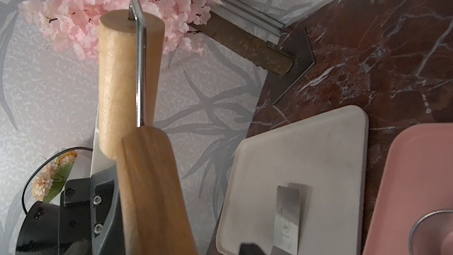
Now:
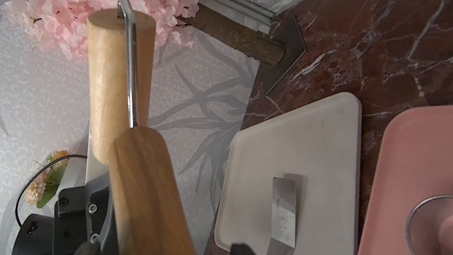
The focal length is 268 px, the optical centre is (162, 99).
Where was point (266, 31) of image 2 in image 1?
[275, 41]
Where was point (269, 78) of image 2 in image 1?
[276, 88]
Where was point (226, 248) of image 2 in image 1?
[228, 254]
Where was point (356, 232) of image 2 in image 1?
[359, 243]
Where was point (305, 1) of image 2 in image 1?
[315, 14]
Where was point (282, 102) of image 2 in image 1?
[289, 112]
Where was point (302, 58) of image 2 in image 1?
[311, 70]
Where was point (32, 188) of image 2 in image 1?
[39, 183]
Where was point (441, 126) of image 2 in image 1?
[446, 143]
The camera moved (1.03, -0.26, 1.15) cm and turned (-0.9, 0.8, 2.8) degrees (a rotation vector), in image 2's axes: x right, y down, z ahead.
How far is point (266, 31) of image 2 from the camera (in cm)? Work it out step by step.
Match in image 1: (275, 41)
Lens distortion: small
With the camera's turn undone = (275, 41) rotated by (0.9, -0.8, -2.8) degrees = (268, 32)
Shift in x = 268 - 266 = 2 px, too small to triangulate
Depth ≈ 83.4 cm
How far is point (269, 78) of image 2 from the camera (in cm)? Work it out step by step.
Match in image 1: (276, 88)
Lens distortion: small
With the camera's turn undone = (276, 88) rotated by (0.9, -0.8, -2.8) degrees = (271, 78)
Shift in x = 271 - 269 = 2 px, too small to triangulate
Depth ≈ 68.4 cm
